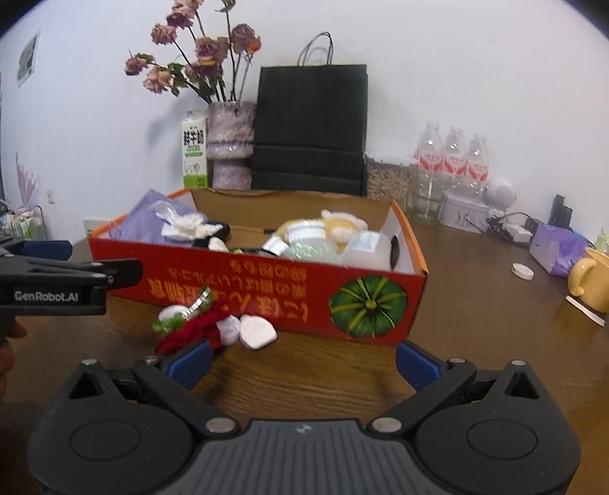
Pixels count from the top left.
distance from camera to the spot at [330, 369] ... 8.1 in
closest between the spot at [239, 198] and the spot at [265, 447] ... the spot at [265, 447]
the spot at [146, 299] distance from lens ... 10.1 in
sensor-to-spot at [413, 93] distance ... 21.7 in
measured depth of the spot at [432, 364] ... 3.9 in
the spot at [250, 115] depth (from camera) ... 23.7 in
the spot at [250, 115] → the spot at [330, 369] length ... 24.6 in
